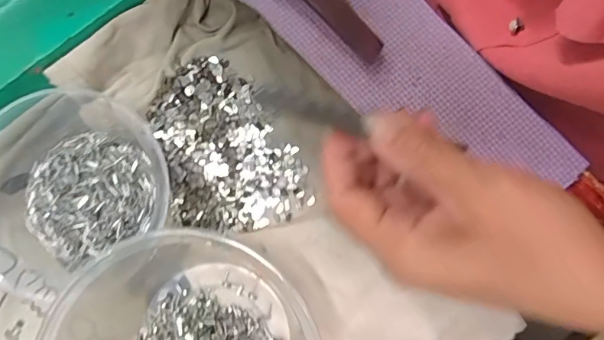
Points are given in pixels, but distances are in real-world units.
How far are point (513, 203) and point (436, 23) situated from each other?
19.9 cm

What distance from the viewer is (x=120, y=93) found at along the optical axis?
0.977 feet

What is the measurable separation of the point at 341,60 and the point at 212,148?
0.11m

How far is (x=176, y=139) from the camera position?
28.8cm

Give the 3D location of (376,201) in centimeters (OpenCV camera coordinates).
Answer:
(3.2, 1.3, 18.3)

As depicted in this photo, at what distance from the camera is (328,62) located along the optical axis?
309 millimetres

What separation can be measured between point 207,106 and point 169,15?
65 mm

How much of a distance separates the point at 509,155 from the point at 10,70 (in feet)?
1.07

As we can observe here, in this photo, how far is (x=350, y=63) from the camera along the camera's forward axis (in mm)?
310

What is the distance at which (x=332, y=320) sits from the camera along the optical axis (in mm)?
276

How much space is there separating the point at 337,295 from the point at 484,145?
145 millimetres

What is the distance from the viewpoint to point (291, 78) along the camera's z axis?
0.985 ft

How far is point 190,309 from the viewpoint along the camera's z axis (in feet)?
0.93

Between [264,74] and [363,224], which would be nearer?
[363,224]

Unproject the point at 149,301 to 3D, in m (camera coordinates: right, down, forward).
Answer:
(-0.101, 0.087, 0.286)

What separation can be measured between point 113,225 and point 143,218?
20mm

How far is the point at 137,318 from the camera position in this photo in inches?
11.19

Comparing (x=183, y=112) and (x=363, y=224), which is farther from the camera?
(x=183, y=112)

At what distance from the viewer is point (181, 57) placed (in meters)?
0.30

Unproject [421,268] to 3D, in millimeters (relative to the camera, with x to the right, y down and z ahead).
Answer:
(45, 37, 163)
